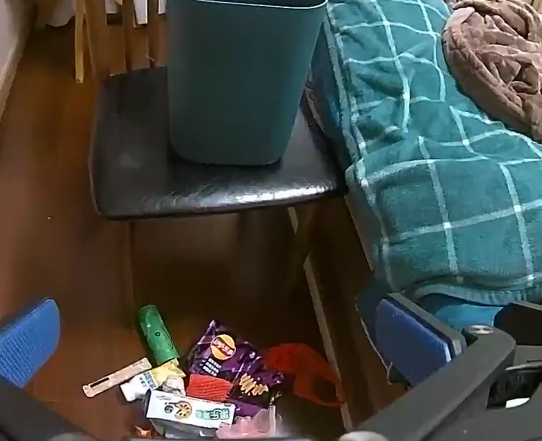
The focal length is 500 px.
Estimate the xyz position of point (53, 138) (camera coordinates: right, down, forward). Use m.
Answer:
(-0.649, -0.241, 1.368)

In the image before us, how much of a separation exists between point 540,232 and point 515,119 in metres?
0.34

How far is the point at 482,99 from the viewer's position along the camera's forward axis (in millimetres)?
846

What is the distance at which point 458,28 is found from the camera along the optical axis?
2.968ft

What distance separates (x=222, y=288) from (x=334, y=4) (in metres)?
0.69

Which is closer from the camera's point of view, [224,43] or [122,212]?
[224,43]

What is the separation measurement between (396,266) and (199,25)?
43.0cm

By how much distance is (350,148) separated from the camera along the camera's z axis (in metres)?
0.80

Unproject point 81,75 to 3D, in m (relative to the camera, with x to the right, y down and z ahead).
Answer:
(-0.642, -0.492, 1.551)

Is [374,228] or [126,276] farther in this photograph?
[126,276]

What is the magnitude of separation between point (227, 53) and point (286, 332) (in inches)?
27.13

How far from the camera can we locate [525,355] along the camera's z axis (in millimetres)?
92

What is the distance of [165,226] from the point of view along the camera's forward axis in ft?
4.07

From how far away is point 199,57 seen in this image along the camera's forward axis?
62.0 cm

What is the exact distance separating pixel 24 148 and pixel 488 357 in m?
1.47

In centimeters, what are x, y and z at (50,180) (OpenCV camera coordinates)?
(-60.3, -10.4, 126.3)

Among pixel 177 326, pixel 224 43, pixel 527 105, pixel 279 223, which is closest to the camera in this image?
pixel 224 43

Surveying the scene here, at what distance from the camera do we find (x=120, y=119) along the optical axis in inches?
32.75

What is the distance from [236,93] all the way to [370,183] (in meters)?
0.24

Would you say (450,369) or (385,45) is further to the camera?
(385,45)

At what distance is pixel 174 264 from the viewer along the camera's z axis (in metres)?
1.17

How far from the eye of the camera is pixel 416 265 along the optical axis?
678mm

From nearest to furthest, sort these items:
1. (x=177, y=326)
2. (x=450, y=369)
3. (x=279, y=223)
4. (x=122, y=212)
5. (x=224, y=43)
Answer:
1. (x=450, y=369)
2. (x=224, y=43)
3. (x=122, y=212)
4. (x=177, y=326)
5. (x=279, y=223)
